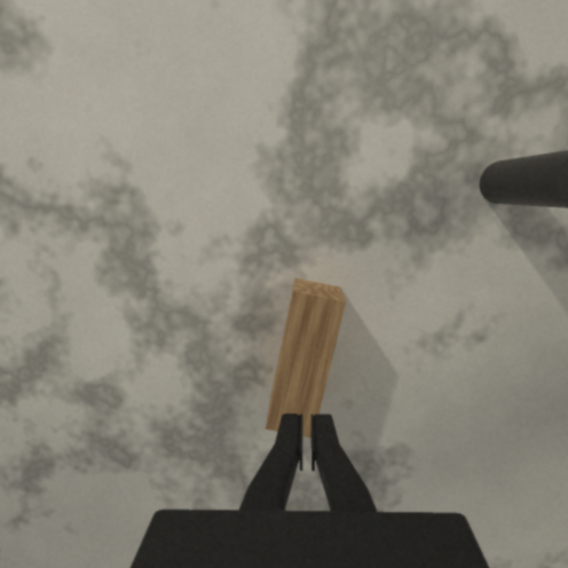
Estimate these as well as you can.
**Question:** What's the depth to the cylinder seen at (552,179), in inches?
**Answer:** 6.1 in.

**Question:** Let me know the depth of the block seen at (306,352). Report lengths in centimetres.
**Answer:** 22.0 cm.

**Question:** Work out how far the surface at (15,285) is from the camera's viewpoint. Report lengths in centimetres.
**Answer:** 25.6 cm.

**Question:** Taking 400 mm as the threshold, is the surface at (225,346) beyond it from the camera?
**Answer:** No.

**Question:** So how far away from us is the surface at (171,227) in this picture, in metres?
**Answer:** 0.240 m.

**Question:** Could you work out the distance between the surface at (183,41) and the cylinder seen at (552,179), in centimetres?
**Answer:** 20.7 cm.

